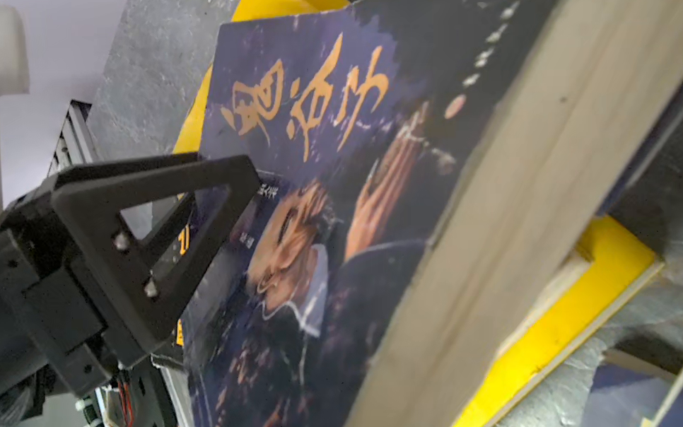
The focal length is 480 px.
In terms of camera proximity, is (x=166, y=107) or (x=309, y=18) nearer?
(x=309, y=18)

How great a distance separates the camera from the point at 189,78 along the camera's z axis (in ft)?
1.255

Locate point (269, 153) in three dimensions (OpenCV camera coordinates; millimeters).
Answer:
(-28, -23, 183)

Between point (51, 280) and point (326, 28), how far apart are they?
0.416ft

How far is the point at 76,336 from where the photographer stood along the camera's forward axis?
0.555 feet

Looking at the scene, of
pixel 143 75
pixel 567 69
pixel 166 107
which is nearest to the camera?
pixel 567 69

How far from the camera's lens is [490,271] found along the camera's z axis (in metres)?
0.073

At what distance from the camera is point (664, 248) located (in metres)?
0.166

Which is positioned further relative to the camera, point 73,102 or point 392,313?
point 73,102

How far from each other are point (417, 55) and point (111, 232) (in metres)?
0.127

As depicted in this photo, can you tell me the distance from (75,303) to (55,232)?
2.8 centimetres

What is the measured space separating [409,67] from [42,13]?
0.550 metres

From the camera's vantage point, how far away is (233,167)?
194mm

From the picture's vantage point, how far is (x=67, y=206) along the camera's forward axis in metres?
0.157

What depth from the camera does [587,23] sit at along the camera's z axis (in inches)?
2.61

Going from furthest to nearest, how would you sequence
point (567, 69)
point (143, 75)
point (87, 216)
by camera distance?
point (143, 75)
point (87, 216)
point (567, 69)

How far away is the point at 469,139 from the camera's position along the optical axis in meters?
0.071

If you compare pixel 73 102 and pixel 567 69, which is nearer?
pixel 567 69

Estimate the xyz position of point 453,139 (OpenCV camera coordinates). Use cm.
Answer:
(1.7, -1.1, 7.4)

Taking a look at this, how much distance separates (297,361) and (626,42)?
0.244 feet

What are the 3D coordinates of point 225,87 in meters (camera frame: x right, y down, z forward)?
(-0.059, -0.061, 0.236)

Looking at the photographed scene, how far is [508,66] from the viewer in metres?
0.070

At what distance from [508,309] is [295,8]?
190mm
